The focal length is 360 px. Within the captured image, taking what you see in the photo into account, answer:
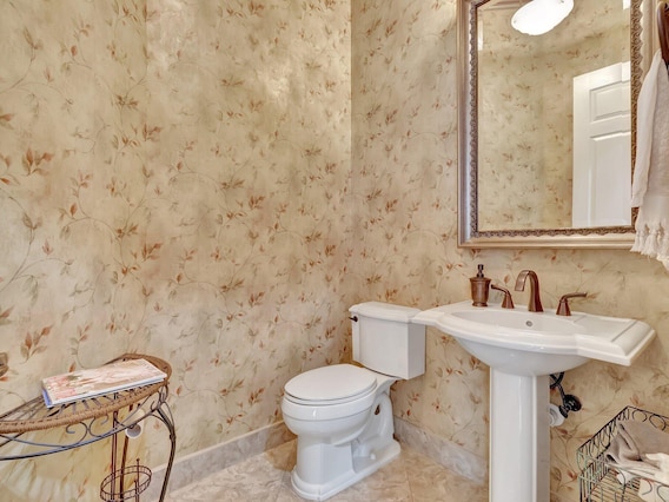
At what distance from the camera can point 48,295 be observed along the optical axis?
1170 millimetres

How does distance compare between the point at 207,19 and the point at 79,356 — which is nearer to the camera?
the point at 79,356

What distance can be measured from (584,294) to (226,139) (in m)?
1.64

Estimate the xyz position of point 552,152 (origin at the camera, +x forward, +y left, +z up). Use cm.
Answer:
(142, -86, 39)

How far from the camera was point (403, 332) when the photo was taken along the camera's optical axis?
5.72 feet

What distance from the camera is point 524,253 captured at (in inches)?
58.9

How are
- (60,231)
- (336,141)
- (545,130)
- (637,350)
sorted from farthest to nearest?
(336,141) → (545,130) → (60,231) → (637,350)

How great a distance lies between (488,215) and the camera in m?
1.60

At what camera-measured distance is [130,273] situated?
4.72 ft

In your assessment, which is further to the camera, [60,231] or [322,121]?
[322,121]

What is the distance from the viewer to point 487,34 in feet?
5.19

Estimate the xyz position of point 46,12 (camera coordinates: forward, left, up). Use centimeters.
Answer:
(115, 94, 78)

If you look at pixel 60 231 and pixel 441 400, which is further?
pixel 441 400

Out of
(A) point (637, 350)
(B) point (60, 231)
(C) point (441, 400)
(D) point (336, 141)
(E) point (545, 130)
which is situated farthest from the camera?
(D) point (336, 141)

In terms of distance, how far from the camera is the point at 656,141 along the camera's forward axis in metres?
0.92

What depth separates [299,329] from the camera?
2.01 meters

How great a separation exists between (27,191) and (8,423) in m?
0.68

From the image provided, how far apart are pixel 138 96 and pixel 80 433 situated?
1294mm

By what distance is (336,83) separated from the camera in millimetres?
2168

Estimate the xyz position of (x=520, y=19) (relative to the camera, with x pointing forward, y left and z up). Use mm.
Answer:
(1487, -765, 957)

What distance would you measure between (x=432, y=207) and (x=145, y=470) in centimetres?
175

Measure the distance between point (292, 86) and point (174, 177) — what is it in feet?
2.79

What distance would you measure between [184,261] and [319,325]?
2.86 ft
